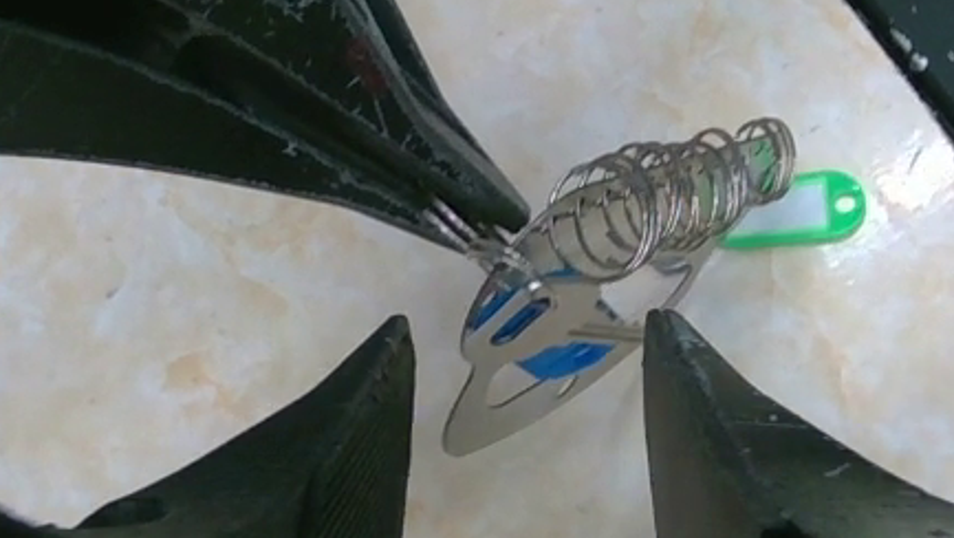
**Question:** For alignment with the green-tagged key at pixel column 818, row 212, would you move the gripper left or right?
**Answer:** Right, no doubt.

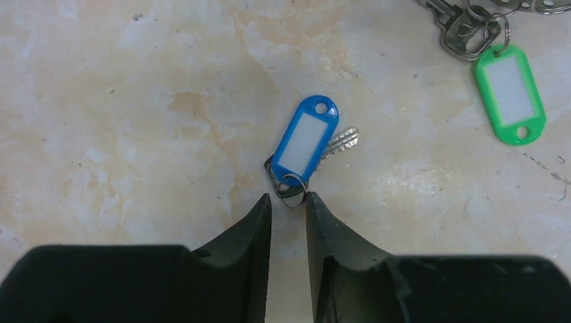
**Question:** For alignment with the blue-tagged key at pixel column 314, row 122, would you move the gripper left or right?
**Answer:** Right, no doubt.

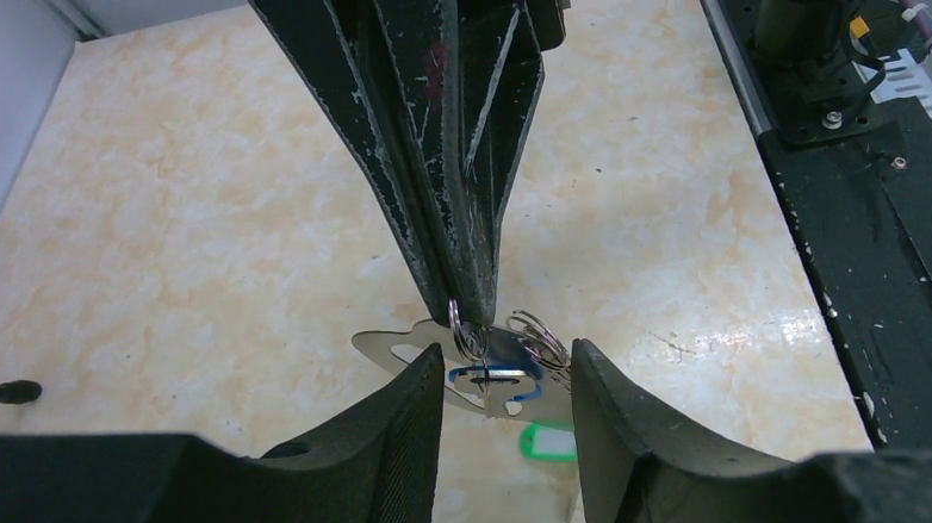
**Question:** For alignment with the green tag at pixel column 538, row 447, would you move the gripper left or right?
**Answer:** Right, no doubt.

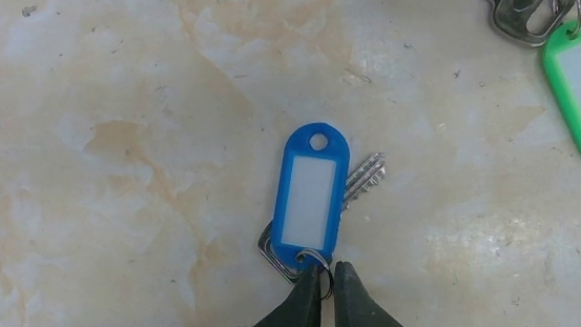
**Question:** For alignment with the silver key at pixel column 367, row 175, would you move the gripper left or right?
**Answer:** Right, no doubt.

